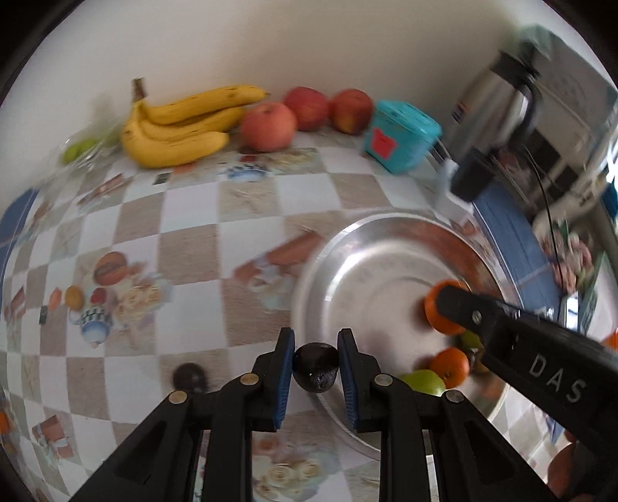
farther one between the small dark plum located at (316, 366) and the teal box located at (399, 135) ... The teal box
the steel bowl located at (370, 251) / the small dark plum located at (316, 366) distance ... 14.9cm
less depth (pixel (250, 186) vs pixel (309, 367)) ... Pixel (309, 367)
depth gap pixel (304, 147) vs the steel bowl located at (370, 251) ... 7.4cm
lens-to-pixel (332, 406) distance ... 14.4cm
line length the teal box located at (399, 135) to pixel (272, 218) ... 19.4cm
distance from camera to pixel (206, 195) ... 23.9cm
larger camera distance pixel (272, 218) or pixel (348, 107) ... Pixel (348, 107)
